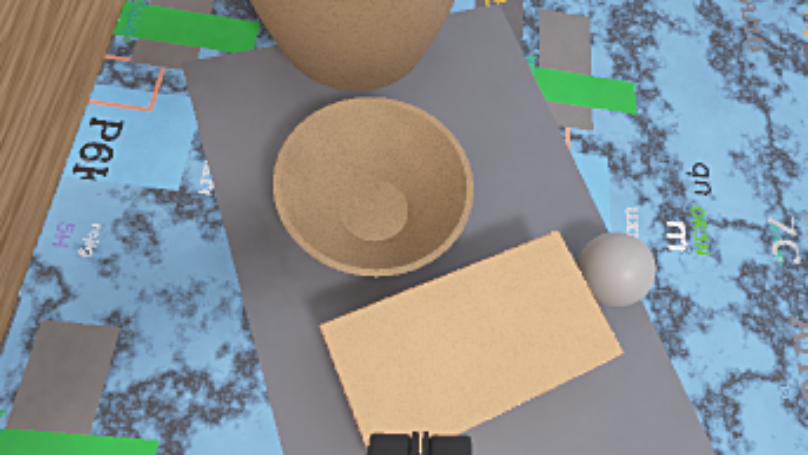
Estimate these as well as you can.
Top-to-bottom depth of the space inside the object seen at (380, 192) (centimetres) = 5
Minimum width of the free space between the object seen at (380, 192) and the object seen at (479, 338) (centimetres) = 1
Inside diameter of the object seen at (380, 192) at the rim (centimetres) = 13
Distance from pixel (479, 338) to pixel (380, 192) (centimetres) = 15
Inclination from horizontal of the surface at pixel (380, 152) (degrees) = 51
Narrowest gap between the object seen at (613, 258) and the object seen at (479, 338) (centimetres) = 1
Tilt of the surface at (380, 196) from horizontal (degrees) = 0
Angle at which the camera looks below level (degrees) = 67
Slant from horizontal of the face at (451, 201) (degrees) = 51
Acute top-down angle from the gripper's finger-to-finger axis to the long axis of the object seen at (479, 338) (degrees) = 26
